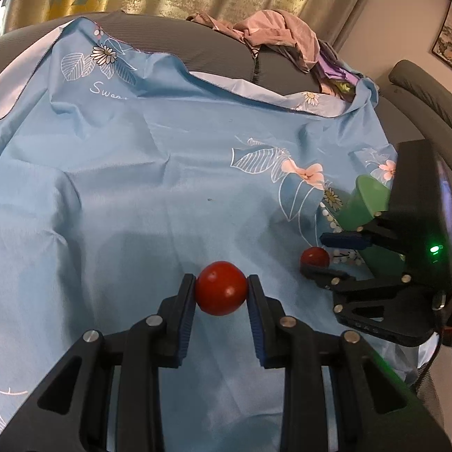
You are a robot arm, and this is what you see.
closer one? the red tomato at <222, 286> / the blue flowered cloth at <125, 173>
It looks like the red tomato is nearer.
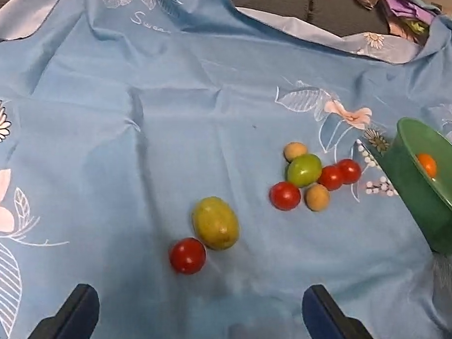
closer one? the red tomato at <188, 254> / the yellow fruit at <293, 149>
It looks like the red tomato is nearer.
